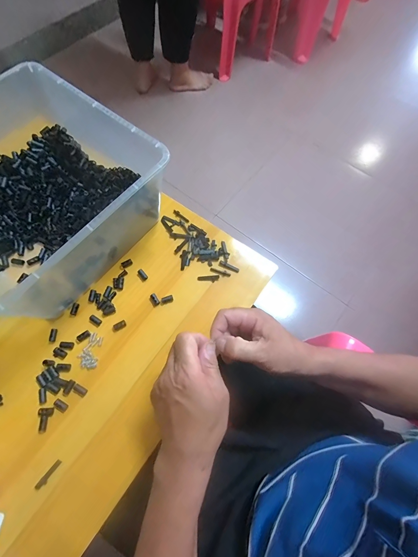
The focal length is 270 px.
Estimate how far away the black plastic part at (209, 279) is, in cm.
44.1
